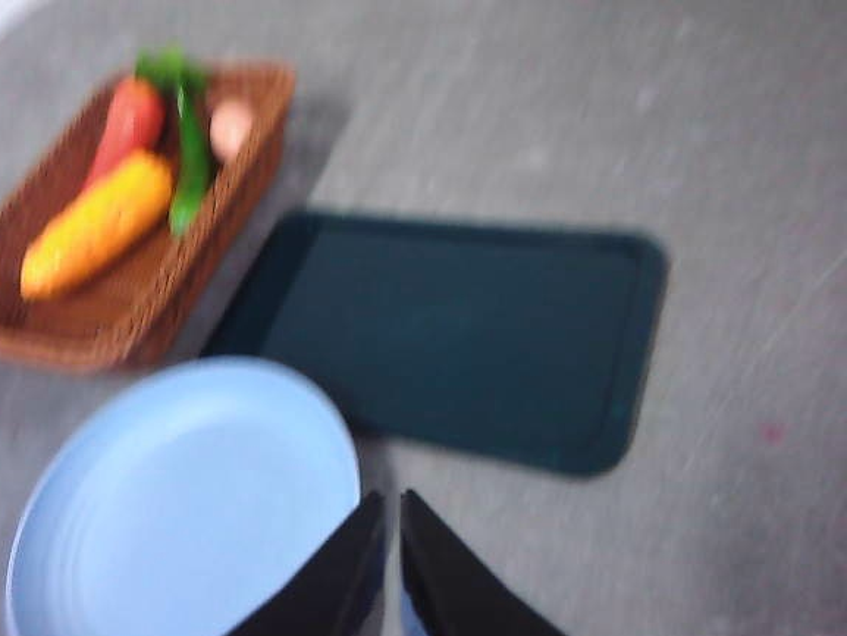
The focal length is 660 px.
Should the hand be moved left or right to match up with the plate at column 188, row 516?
left
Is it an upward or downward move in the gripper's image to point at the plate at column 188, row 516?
down
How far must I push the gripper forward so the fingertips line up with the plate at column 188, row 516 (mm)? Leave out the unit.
208
